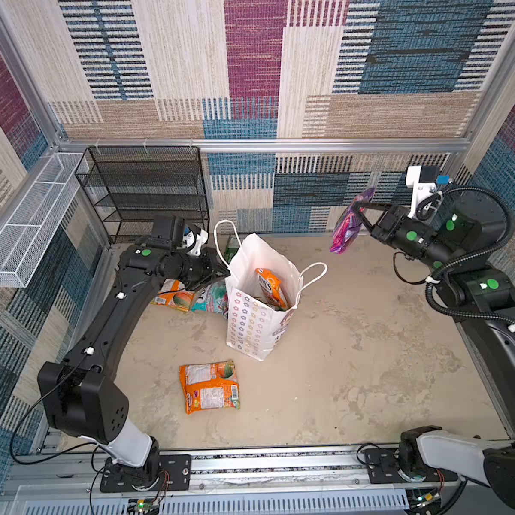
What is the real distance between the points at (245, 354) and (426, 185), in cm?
62.3
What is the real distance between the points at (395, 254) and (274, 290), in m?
0.376
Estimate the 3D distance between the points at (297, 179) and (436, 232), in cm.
64.7
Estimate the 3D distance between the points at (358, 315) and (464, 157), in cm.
58.9
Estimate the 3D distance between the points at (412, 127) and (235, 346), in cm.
82.9
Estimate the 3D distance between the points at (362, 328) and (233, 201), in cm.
61.0
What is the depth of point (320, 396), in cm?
86.0
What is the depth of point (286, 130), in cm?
96.3
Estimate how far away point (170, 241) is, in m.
0.618
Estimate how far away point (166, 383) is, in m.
0.882
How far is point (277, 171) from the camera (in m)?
1.083
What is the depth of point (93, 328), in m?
0.476
